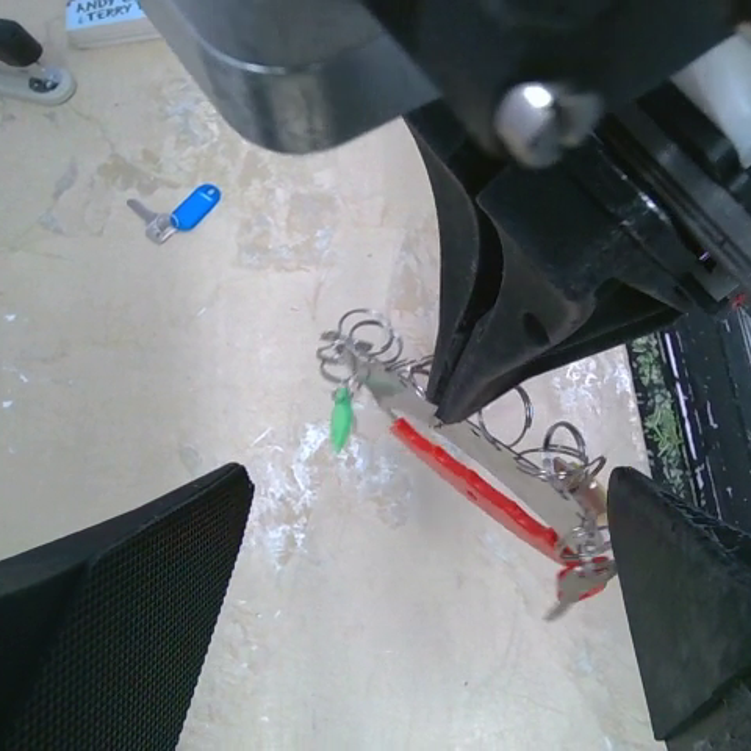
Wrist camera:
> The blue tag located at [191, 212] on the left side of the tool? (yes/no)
yes
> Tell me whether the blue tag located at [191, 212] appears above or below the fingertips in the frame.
above
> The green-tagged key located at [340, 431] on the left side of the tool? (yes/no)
yes
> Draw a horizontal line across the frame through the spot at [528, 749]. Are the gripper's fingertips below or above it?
above
